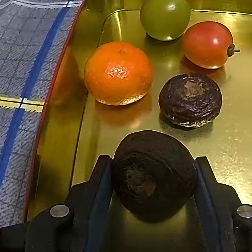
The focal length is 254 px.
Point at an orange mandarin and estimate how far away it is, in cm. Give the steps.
Pixel: (119, 73)
Edge pixels: (83, 73), (153, 73)
Span in the image = 153 - 83 = 70 px
Real span ≈ 4.0 cm
Distance = focal length × real span / span in the image = 254 × 4.0 / 70 = 14.5 cm
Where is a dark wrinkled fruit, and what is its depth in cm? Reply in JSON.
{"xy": [153, 177], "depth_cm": 10.2}
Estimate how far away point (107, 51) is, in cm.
14.0
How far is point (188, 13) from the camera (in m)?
0.171
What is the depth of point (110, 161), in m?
0.115
